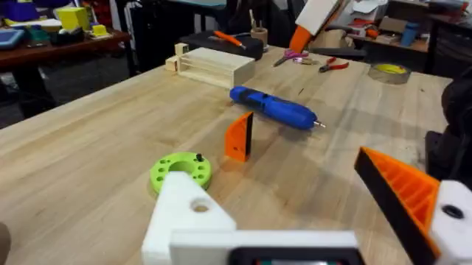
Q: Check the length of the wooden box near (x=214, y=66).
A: about 21 cm
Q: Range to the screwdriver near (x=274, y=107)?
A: about 53 cm
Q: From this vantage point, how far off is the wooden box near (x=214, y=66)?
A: about 69 cm
